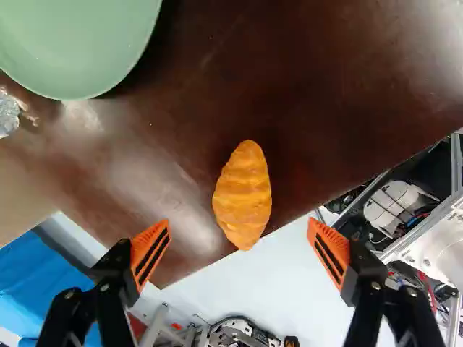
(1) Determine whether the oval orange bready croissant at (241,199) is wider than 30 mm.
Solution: Yes.
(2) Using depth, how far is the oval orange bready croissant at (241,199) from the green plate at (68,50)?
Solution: I get 24.1 cm.
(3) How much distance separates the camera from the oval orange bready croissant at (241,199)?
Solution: Maybe 17.8 cm.
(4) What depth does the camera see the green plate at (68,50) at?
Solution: Somewhere near 17.6 cm.
